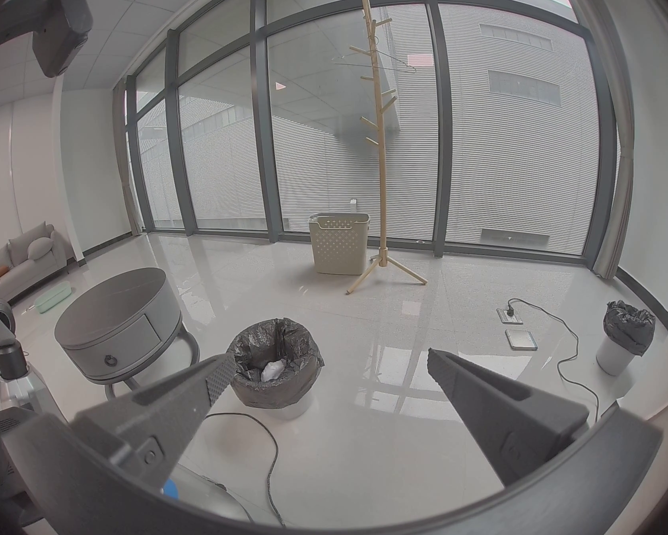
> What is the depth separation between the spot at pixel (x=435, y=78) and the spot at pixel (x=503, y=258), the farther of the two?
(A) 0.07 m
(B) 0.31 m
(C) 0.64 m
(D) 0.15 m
B
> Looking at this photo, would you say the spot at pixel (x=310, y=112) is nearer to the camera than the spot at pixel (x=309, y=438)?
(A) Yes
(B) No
B
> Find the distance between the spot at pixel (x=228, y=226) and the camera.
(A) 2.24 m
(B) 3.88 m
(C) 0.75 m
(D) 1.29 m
A
